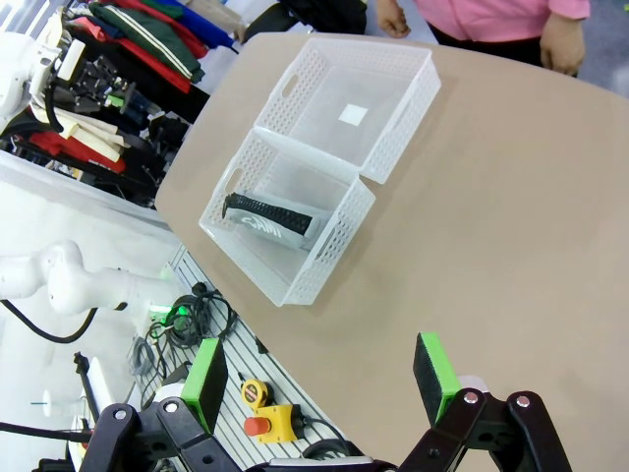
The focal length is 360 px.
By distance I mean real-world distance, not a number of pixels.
Quick check: how far is the point at 592,297 from the point at 152,170? Answer: 2.93 m
depth of the point at 592,297 Answer: 0.31 m
Which is farther away in this picture, the point at 355,329 or the point at 60,354? Answer: the point at 60,354
